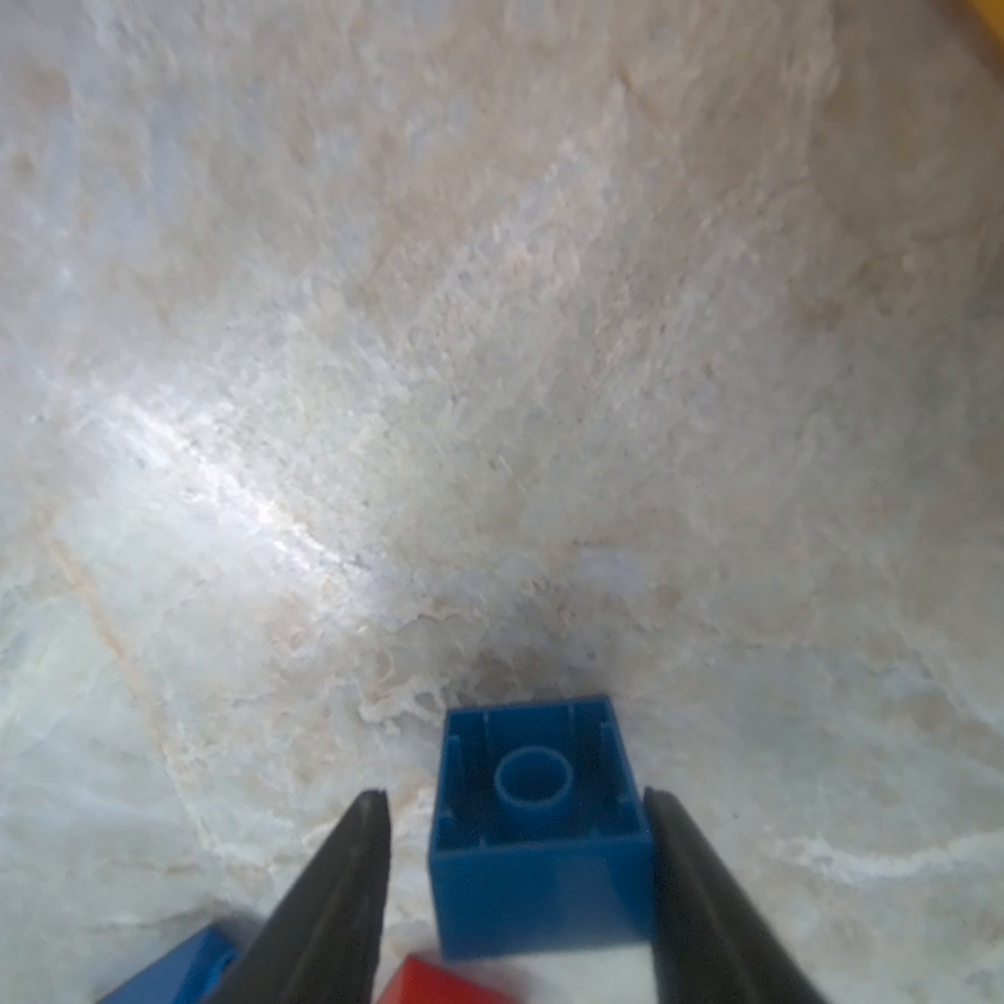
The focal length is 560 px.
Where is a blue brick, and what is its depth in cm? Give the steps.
Position in the image: (537, 838)
Edges: (430, 836), (645, 817)
Size in pixels = sqrt((645 - 430)^2 + (836 - 817)^2) = 216 px
Physical size ≈ 3.1 cm
Depth = focal length * physical size / size in pixels = 560 * 3.1 / 216 = 8.0 cm
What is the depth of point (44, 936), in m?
0.121
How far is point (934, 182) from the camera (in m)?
0.086
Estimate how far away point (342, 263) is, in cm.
8.7
